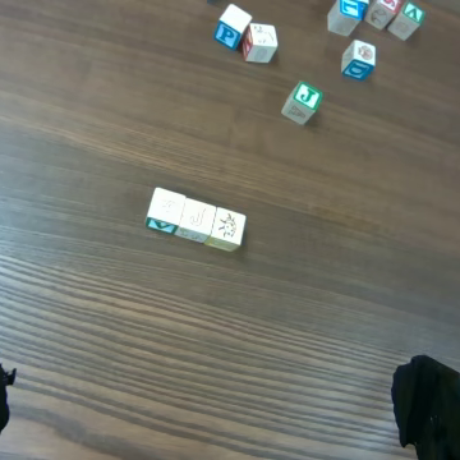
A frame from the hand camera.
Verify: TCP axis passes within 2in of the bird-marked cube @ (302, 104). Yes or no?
no
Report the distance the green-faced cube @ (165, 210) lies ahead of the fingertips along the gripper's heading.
About 10.9in along the axis.
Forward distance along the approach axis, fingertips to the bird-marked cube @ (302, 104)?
Around 15.8in to go.
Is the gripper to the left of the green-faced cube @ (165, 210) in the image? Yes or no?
no
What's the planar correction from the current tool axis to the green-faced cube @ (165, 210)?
Go 1.6in to the left and 3.0in down.
